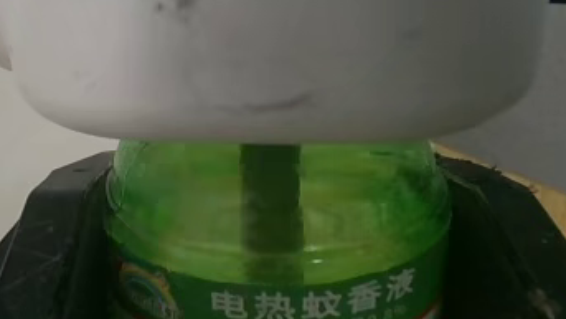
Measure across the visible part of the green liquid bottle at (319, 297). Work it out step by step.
Physical span ~ 3.5 cm
Edge pixels: (117, 296), (437, 298)
Span in the image = sqrt((437 - 117)**2 + (298 - 296)**2) = 320 px
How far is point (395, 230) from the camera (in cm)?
6.7
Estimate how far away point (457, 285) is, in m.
0.075
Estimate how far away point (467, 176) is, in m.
0.079
